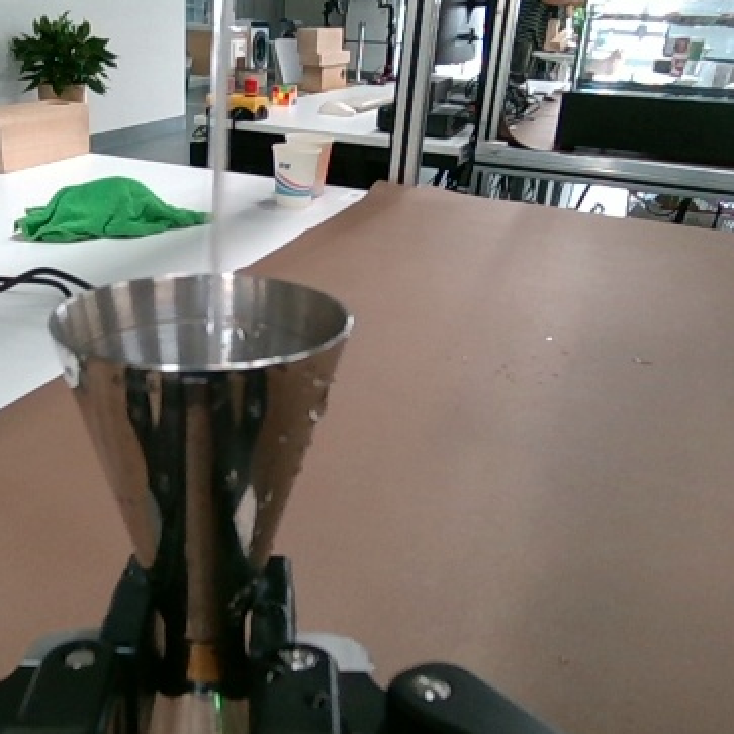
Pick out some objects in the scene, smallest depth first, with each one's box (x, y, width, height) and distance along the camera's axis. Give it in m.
1. green cloth: [14, 176, 194, 67], 0.982 m
2. paper cup: [273, 142, 46, 66], 1.146 m

